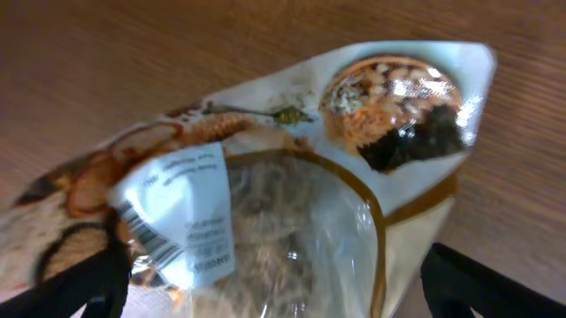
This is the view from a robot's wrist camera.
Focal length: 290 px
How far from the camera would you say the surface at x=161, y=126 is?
7.8cm
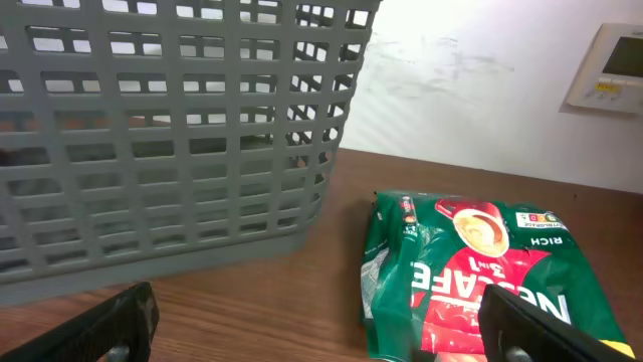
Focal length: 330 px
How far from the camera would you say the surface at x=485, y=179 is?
57.2cm
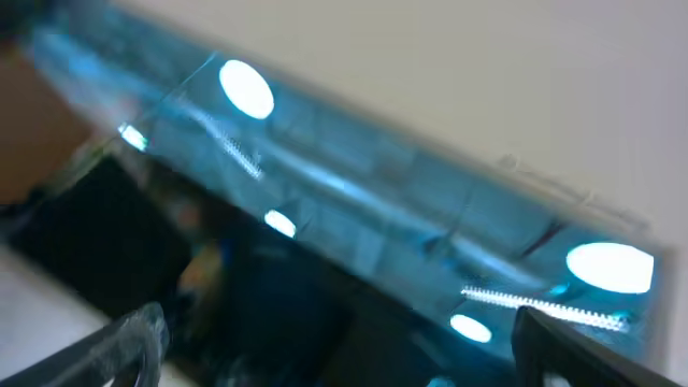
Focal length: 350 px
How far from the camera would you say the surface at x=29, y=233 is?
101.6cm
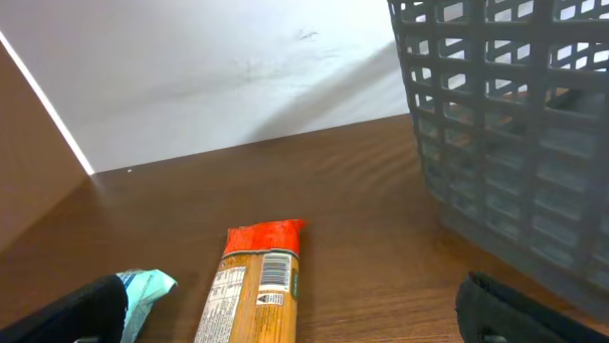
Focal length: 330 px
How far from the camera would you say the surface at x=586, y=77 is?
14.8cm
